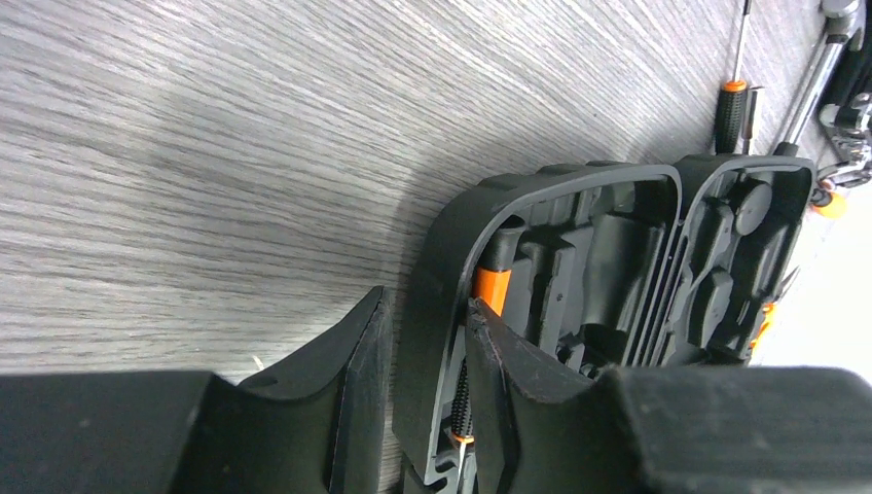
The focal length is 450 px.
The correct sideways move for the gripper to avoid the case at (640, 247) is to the left.
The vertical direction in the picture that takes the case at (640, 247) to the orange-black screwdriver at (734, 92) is up.
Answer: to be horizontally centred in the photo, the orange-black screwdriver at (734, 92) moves left.
